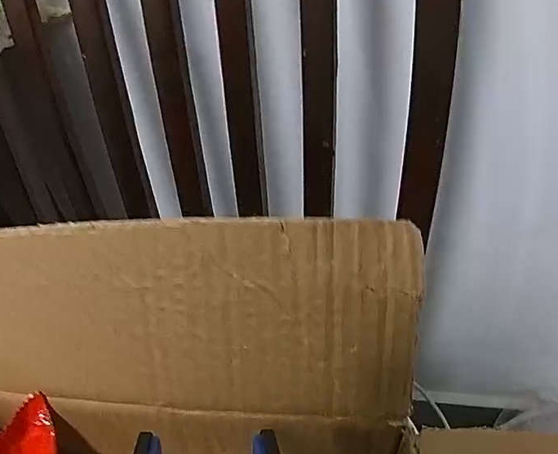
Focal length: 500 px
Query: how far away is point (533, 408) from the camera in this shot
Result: Approximately 0.696 m
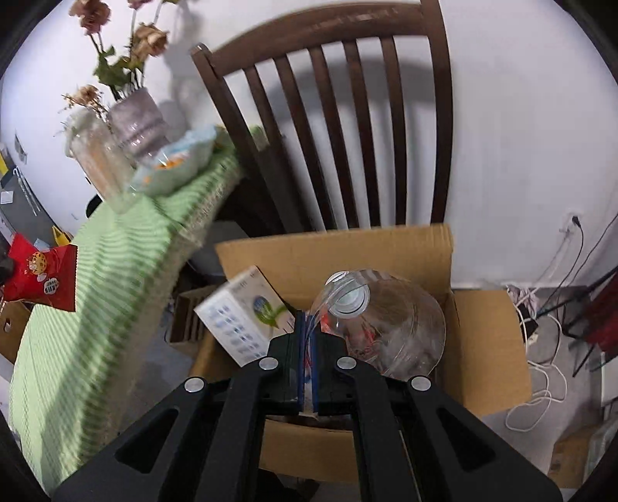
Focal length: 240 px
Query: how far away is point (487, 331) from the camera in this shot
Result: Approximately 0.192 m
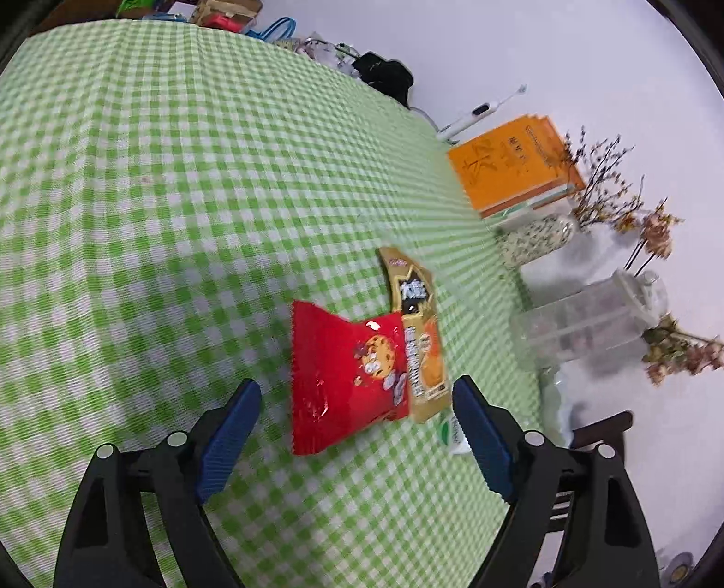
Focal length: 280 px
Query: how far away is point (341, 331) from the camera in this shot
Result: Approximately 0.147 m
